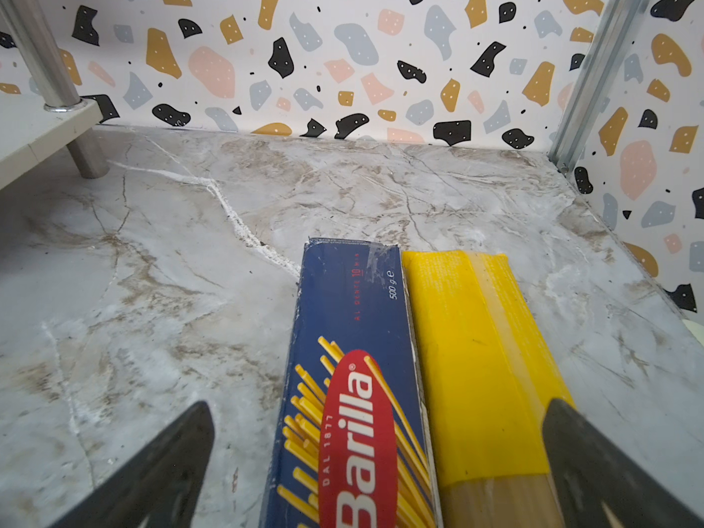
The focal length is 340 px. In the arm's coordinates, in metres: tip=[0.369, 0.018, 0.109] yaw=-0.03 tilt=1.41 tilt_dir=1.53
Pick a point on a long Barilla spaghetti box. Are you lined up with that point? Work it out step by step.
Long Barilla spaghetti box: at (352, 474)
Going straight down, the gripper lands at: (364, 497)
Error right in the picture ≈ -0.005 m
Error up in the picture ≈ 0.007 m
Picture right, in the arm's axes = (cos(yaw), sin(yaw)) = (cos(-0.03), sin(-0.03)) = (1.000, -0.030)
Picture up, in the arm's axes = (-sin(yaw), cos(yaw)) = (0.030, 1.000)
Move = error right * picture right + error up * picture up = -0.005 * (1.000, -0.030) + 0.007 * (0.030, 1.000) = (-0.005, 0.007) m
New position = tip + move = (0.369, 0.018) + (-0.005, 0.007) = (0.364, 0.025) m
Length of the move = sqrt((-0.005)^2 + 0.007^2) = 0.009 m
Lined up (within 0.02 m)? 0.009 < 0.02, so yes
